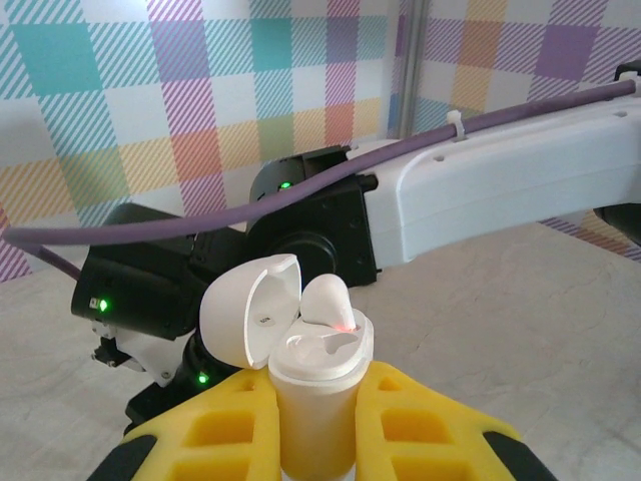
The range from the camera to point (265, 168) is 24 cm.
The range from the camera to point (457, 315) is 54 cm.
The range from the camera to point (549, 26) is 72 cm.
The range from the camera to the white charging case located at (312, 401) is 8 cm.
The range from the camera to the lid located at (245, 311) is 8 cm.
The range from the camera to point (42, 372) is 45 cm.
